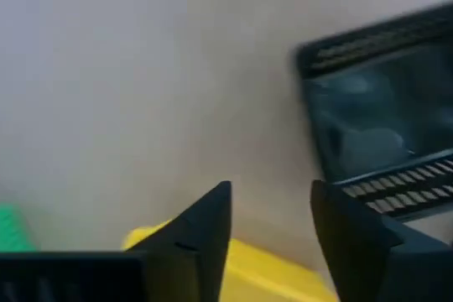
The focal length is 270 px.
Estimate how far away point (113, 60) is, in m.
0.200
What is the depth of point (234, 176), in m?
0.210
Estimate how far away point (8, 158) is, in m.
0.215
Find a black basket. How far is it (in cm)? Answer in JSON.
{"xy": [411, 80], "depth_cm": 19.2}
